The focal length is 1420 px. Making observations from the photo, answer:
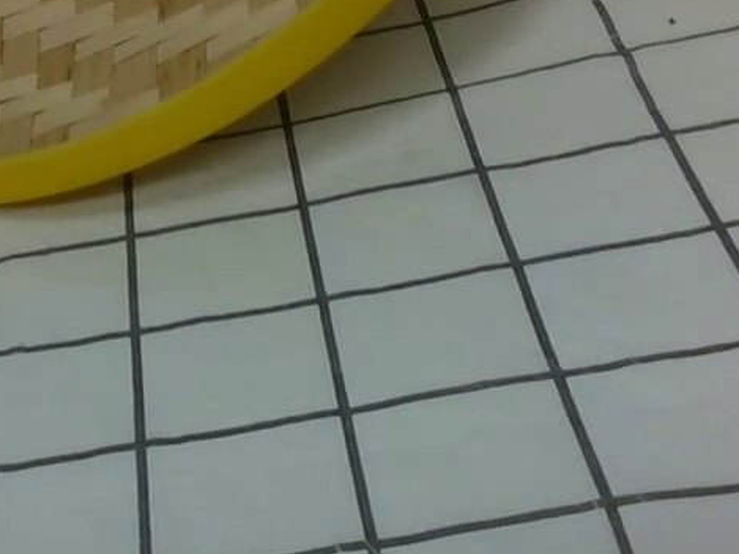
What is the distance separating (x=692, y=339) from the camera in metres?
0.325

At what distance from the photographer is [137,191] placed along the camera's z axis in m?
0.386

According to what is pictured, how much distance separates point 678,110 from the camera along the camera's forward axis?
388mm

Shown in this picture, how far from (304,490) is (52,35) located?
19.5 cm

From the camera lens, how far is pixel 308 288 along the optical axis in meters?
0.349

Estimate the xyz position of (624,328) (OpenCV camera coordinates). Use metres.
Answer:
(0.056, 0.012, 0.329)

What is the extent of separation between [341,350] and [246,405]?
0.027 metres

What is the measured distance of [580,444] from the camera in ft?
0.997

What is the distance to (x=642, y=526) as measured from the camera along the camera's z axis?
287 mm

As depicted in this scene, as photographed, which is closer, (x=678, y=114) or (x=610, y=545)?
(x=610, y=545)

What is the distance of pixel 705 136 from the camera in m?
0.379

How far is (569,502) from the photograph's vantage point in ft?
0.959

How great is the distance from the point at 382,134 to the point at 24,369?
4.74 inches

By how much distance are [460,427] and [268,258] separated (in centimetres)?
7.6

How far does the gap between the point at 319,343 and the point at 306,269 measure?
27 mm

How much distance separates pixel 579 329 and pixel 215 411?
0.274 feet

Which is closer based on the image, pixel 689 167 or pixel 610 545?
pixel 610 545

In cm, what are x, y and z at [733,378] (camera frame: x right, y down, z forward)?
(7.6, 2.2, 31.5)

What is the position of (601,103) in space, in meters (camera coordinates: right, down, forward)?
(0.060, -0.046, 0.394)

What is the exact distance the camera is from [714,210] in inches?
14.04
